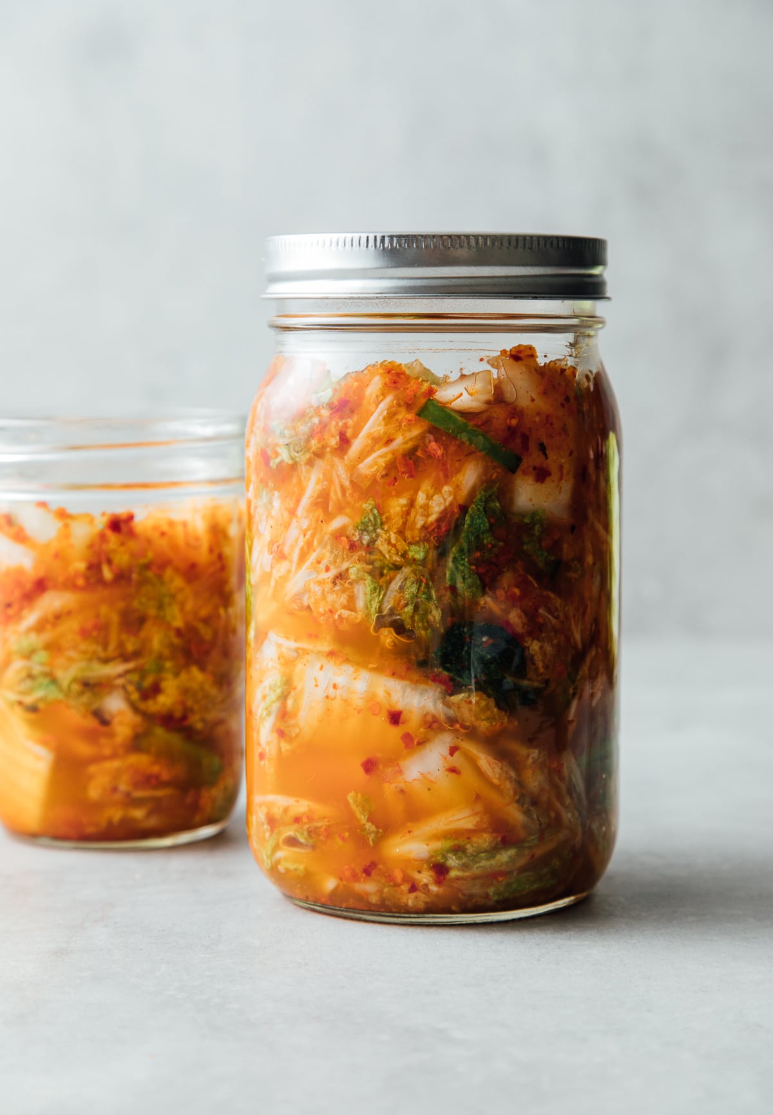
Operator: Say whether the silver metal jar lid is located less than 71cm from the camera that shot this.
Robot: Yes.
Operator: what depth is the spot at pixel x=189, y=563 at
Give it in cm.
Robot: About 65.5cm.
Operator: Camera-to-spot at pixel x=457, y=256 range (cm)?
Robot: About 54.9cm.
Operator: Check whether the distance from the camera to the spot at pixel x=279, y=727 exceeds 130cm.
Robot: No.
Operator: Report the depth value at the spot at pixel x=306, y=544. Give it in cm.
Robot: About 57.1cm.
